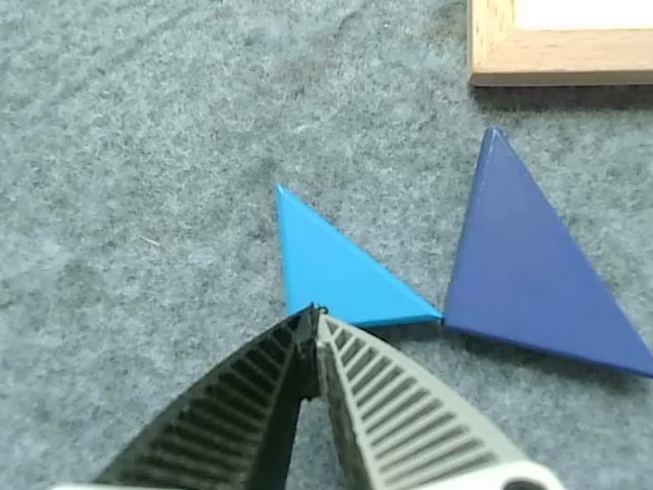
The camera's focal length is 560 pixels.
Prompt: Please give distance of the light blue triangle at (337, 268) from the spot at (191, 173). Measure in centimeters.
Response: 4.4 cm

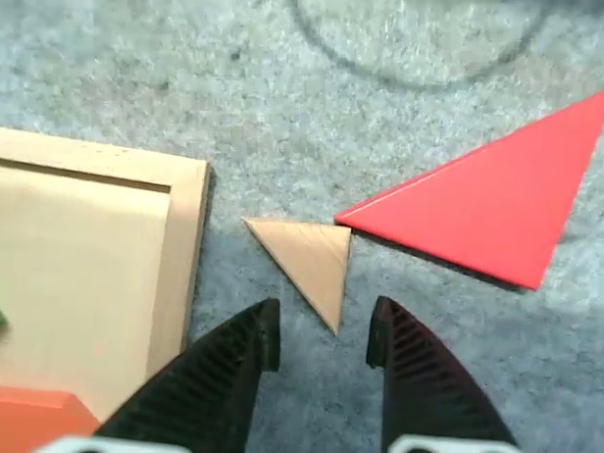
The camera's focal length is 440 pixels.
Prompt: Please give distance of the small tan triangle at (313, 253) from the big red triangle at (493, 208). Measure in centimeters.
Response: 5.8 cm

